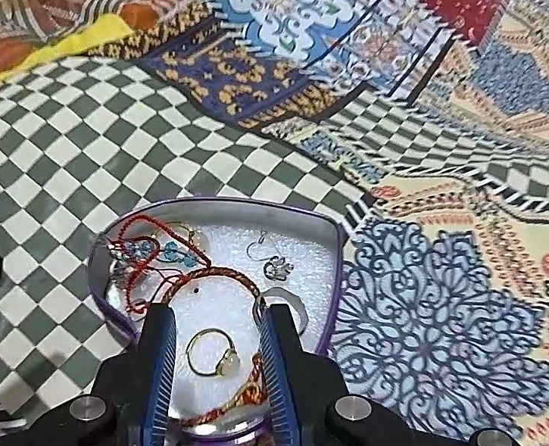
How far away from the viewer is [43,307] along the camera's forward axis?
0.190m

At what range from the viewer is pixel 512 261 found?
0.229 metres

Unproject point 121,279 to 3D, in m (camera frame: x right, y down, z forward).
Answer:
(-0.059, 0.023, 0.176)

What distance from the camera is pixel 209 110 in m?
0.275

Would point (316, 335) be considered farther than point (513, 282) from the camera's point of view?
No

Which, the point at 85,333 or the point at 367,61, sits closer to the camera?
the point at 85,333

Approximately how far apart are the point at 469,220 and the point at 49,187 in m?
0.220

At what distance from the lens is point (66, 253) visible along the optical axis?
0.206 metres

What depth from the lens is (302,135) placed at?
272 millimetres

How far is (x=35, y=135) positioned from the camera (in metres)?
0.228

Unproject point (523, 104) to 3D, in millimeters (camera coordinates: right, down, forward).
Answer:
(268, -121, 436)

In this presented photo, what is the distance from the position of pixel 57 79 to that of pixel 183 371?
199 mm

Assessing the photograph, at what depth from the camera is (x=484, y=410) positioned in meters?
0.166

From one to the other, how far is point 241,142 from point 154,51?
0.131 metres

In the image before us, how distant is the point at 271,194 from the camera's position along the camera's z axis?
228mm

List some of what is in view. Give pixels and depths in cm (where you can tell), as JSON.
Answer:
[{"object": "checkered cloth", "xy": [76, 159], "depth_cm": 22.7}, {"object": "red string bracelet", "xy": [219, 276]}, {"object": "gold ring", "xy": [212, 352]}]

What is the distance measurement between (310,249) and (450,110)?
0.268m

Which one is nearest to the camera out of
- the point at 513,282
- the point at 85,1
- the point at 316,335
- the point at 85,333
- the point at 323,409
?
the point at 323,409
